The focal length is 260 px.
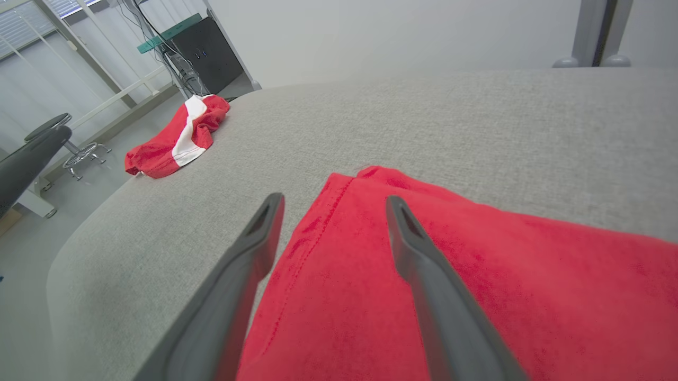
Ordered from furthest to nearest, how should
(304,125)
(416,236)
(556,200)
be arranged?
(304,125), (556,200), (416,236)

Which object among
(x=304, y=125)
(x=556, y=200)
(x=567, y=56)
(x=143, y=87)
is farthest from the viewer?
(x=143, y=87)

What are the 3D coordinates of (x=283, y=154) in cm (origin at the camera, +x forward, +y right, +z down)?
(28.3, -5.8, -3.5)

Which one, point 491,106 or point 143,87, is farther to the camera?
point 143,87

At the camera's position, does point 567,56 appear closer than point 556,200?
No

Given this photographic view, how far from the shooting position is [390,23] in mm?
573

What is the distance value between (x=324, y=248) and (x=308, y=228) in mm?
18

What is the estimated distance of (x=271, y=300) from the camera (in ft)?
0.430

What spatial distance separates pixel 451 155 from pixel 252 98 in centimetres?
43.5

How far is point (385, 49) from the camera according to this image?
2.052ft

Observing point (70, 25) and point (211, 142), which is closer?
point (211, 142)

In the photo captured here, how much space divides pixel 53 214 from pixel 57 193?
46.2 centimetres

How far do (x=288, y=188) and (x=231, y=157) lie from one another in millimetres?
133

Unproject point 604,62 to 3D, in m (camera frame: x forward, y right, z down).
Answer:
(0.410, 0.455, -0.210)

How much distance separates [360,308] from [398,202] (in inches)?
2.15

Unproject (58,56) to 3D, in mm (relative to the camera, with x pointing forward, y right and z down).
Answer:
(2126, -2454, -1144)

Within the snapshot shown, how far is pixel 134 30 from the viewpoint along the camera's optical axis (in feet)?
7.913

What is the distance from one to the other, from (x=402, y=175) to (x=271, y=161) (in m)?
0.161

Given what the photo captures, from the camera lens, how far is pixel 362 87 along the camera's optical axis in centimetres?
36.4

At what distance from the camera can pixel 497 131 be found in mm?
196

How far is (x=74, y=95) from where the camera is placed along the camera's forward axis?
2282 millimetres

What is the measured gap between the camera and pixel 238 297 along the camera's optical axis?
65mm

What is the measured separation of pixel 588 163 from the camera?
0.492ft
